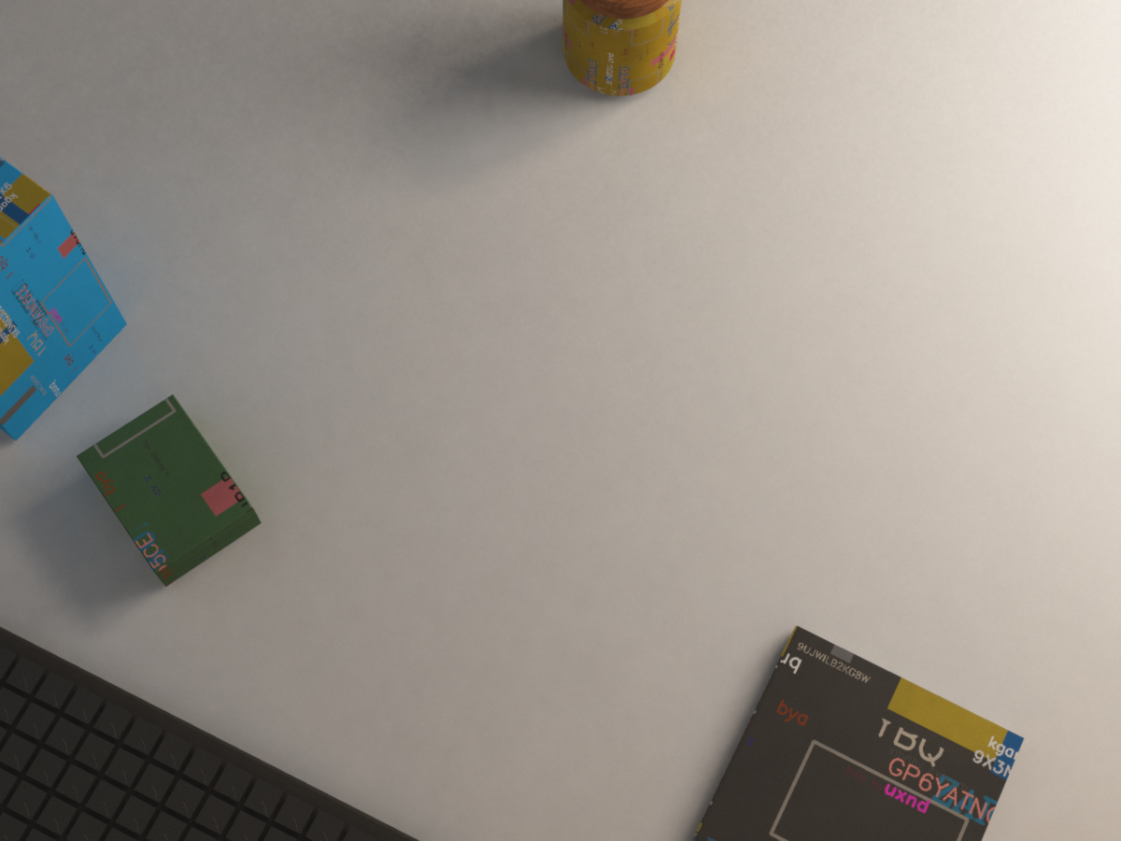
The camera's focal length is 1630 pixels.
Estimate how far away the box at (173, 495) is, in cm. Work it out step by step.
True span ≈ 9.2 cm
Edge pixels: (125, 424), (213, 554)
Span in pixels = √((213 − 125)² + (554 − 424)²) = 157 px
Depth = focal length × true span ÷ span in pixels = 1630 × 9.2 ÷ 157 = 95.5 cm
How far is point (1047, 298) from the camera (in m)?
1.008
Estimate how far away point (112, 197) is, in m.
1.035
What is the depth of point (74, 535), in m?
0.951
